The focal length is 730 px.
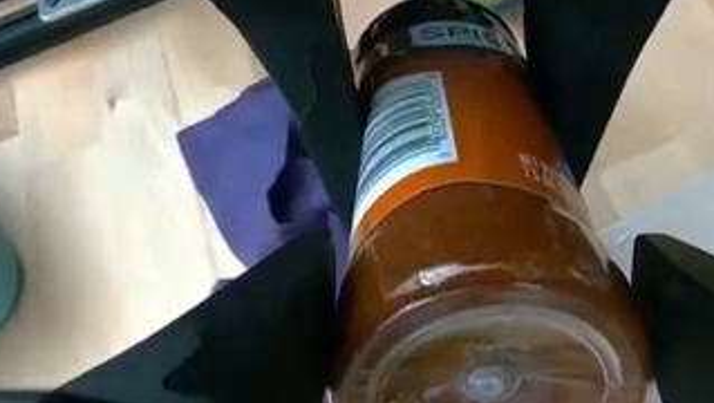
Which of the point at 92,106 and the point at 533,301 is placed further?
the point at 92,106

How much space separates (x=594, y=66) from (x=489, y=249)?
5.2 centimetres

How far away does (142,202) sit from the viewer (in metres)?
0.385

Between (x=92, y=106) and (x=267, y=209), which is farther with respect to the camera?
(x=92, y=106)

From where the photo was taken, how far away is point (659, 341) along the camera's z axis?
0.307 feet

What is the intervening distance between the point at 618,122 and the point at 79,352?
28.1 centimetres

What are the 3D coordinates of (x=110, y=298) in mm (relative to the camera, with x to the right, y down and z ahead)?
(-121, 47, 370)

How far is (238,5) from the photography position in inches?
4.39

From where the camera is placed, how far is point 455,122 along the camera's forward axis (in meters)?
0.113

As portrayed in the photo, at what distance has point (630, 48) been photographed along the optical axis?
0.121 m

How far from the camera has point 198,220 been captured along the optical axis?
374 millimetres

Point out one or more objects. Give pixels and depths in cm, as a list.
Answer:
- purple cloth [249,175]: 32.1 cm

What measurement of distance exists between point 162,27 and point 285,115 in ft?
0.474

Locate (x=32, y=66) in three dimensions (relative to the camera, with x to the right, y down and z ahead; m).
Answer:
(-0.192, -0.081, 0.436)

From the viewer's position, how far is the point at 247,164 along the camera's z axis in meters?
0.325

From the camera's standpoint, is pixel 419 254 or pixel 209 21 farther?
pixel 209 21

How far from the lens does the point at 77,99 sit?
41.9cm

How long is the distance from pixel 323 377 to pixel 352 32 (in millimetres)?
315
